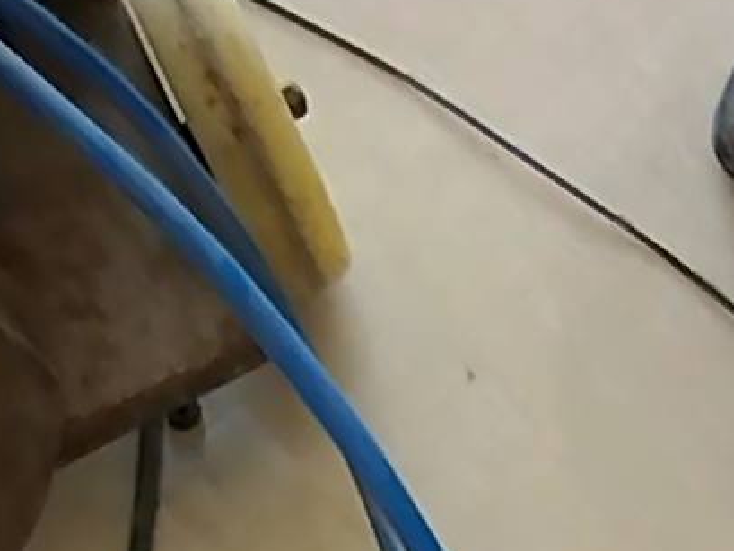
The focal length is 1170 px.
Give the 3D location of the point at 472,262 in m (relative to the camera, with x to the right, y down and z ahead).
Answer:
(0.062, -0.007, 0.683)

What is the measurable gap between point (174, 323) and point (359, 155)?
19.9 cm

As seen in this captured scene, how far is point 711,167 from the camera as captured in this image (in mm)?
703

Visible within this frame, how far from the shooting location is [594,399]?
2.163ft

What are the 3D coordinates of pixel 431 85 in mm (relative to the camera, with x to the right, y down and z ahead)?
(42, -120, 753)

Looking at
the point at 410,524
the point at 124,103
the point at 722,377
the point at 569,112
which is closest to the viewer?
the point at 410,524

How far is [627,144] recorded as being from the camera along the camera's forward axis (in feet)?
2.351

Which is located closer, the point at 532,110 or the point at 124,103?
the point at 124,103

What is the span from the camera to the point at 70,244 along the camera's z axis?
0.585 meters

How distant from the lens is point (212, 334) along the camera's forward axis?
22.26 inches

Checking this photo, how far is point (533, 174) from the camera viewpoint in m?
0.708

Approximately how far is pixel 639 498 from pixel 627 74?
0.269m

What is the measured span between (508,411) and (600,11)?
274 mm

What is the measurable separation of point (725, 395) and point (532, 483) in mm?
123

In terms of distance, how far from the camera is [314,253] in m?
0.563

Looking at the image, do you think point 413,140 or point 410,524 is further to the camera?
point 413,140

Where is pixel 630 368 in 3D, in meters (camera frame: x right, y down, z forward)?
(0.152, 0.054, 0.663)

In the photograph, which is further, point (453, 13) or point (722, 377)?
point (453, 13)

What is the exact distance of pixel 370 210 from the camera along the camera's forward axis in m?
0.693

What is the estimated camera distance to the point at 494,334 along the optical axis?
67.3 centimetres

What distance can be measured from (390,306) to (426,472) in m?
0.098

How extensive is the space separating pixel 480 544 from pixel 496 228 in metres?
0.186

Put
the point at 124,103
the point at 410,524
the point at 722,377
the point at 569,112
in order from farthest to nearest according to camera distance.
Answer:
1. the point at 569,112
2. the point at 722,377
3. the point at 124,103
4. the point at 410,524
